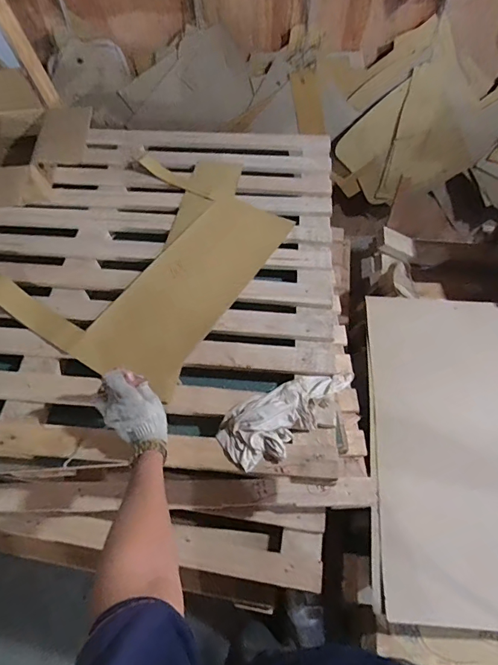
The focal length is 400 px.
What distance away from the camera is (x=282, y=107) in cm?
147.5

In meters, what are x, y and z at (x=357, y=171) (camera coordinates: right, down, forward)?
(0.444, -0.656, 1.647)

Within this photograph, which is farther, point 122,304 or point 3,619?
point 3,619

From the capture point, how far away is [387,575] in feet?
2.381

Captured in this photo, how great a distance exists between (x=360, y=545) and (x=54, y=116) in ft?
3.982

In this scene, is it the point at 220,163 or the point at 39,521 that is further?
the point at 220,163

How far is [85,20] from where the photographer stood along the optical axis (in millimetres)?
1322

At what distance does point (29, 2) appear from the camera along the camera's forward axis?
4.231ft

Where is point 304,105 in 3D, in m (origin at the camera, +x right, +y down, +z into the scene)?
(0.200, -0.823, 1.464)

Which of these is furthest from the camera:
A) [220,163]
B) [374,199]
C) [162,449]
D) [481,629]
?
[374,199]

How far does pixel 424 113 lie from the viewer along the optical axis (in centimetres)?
145.8

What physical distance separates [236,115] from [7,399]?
4.133 ft

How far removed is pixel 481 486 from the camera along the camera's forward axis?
763 mm

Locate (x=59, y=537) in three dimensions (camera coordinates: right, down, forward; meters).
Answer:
(-0.370, 0.402, 0.791)

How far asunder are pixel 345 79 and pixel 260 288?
1.022m

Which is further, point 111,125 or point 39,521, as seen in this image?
point 111,125

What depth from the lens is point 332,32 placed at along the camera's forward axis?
1.318 meters

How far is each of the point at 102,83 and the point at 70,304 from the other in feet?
3.407

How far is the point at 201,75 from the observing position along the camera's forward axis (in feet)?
4.639

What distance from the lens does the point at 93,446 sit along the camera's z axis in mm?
680

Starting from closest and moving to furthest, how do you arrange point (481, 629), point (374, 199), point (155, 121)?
point (481, 629) → point (155, 121) → point (374, 199)

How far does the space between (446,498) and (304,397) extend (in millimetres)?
360

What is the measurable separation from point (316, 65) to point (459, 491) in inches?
54.14
